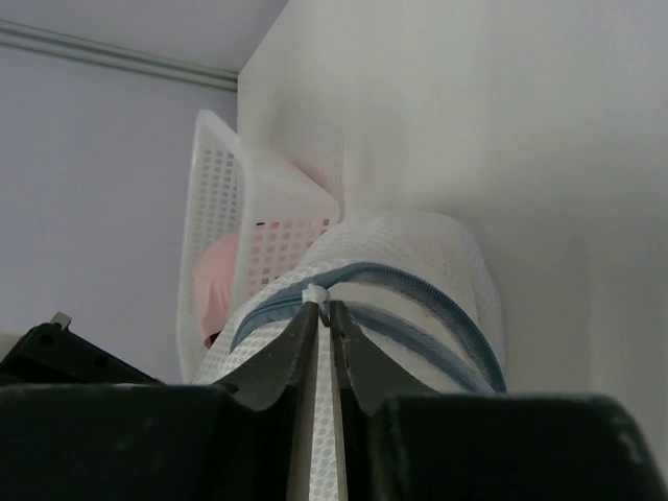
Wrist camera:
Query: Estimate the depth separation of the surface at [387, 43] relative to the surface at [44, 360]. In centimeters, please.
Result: ~10.2 cm
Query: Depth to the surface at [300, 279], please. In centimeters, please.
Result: ~17.6 cm
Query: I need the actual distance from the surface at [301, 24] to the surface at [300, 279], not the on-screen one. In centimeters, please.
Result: ~43.0 cm
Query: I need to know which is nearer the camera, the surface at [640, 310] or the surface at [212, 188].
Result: the surface at [640, 310]
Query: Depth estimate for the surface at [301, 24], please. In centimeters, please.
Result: ~49.2 cm
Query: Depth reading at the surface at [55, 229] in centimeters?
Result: ~67.0 cm
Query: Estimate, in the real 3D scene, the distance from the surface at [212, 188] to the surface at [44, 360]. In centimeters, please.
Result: ~33.9 cm
